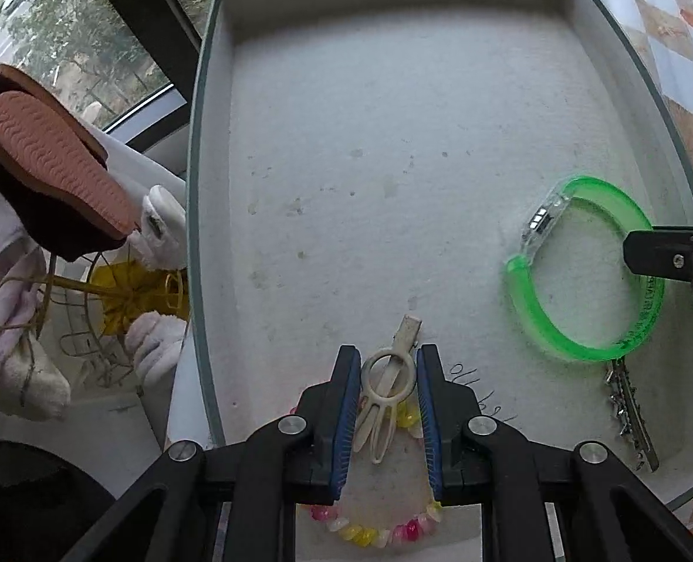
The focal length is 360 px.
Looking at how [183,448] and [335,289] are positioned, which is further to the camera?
[335,289]

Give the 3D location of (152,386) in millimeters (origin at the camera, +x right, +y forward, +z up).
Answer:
(-309, 496, -167)

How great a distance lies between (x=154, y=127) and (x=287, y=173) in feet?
2.230

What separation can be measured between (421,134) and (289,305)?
0.091 m

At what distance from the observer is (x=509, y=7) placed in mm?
154

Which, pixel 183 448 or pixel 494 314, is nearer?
pixel 183 448

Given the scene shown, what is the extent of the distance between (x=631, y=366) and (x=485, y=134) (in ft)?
0.412

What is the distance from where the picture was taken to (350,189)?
0.145m

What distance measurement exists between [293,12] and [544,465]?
0.226 metres

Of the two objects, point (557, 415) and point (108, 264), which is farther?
point (108, 264)

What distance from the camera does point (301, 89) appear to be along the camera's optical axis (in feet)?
0.513

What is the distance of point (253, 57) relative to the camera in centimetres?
16.4

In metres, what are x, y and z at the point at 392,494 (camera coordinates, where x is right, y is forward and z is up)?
(0.016, 0.125, -0.085)

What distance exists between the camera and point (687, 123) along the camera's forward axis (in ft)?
0.445

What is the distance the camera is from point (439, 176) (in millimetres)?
142

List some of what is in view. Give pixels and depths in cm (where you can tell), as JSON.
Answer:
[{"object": "silver barrette", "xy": [629, 408], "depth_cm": 11.4}, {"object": "cream hair clip", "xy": [386, 385], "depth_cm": 12.4}, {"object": "beaded bracelet", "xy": [374, 535]}]

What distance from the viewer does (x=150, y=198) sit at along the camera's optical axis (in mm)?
527

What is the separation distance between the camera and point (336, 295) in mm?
140
